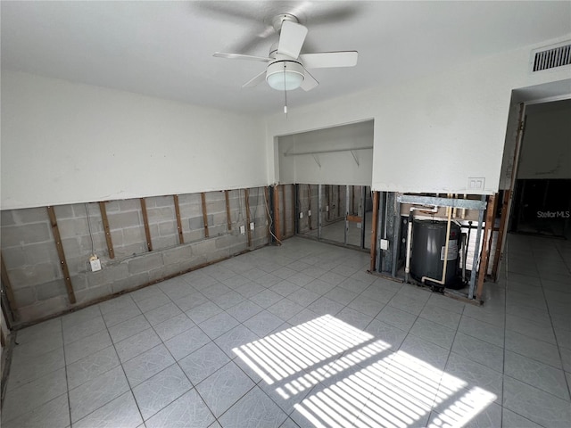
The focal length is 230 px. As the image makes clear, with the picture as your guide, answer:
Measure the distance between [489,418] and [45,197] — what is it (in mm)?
4478

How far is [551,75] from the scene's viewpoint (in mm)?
2092

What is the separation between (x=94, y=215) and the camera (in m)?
2.96

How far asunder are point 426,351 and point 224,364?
71.6 inches

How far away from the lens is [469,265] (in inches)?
152

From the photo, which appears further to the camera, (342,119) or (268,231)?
(268,231)

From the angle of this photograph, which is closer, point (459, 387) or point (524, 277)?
point (459, 387)

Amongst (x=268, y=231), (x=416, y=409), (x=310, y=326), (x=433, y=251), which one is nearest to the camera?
(x=416, y=409)

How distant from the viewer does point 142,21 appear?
1.65 meters

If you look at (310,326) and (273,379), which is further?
(310,326)

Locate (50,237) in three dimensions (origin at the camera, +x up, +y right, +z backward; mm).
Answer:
(-277, -2750, -2670)

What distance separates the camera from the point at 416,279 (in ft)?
10.9

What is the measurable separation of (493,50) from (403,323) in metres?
2.86

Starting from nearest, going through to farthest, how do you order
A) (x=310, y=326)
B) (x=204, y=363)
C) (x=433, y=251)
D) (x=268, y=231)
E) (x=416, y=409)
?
1. (x=416, y=409)
2. (x=204, y=363)
3. (x=310, y=326)
4. (x=433, y=251)
5. (x=268, y=231)

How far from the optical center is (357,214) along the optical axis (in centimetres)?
727

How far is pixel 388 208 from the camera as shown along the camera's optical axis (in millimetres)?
3418

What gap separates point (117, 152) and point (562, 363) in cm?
512

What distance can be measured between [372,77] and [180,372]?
365cm

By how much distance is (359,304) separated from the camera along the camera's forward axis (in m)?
2.84

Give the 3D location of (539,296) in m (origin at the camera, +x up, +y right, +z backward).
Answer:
(-1.05, 3.24, -2.92)

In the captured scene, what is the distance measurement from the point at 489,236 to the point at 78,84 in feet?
17.0

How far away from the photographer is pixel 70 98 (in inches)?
104

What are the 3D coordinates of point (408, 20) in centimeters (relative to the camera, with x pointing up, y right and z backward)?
(144, 92, -171)
